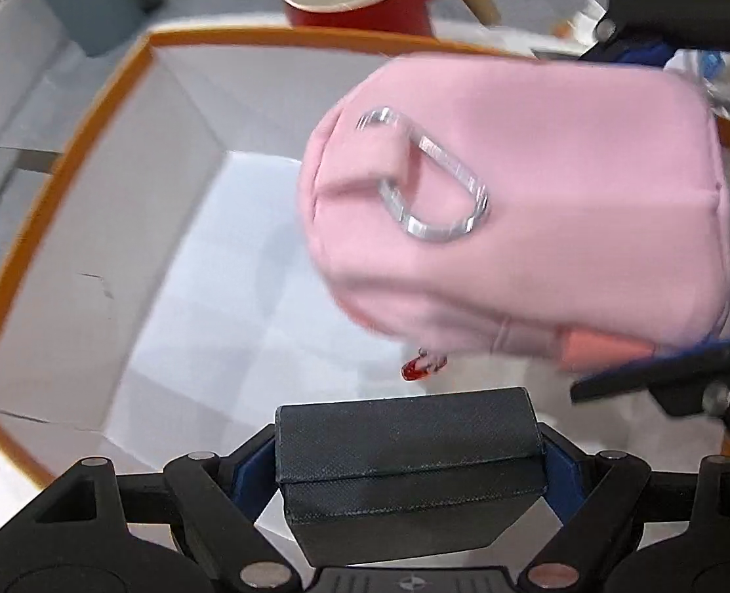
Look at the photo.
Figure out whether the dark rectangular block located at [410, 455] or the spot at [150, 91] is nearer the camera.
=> dark rectangular block located at [410, 455]
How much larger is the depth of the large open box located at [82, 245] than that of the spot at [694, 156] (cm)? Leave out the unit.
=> 12.0
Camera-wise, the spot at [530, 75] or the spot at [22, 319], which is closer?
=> spot at [530, 75]
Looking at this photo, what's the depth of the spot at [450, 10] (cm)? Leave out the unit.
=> 89.3
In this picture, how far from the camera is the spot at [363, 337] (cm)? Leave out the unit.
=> 25.1
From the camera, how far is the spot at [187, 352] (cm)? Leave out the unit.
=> 26.9
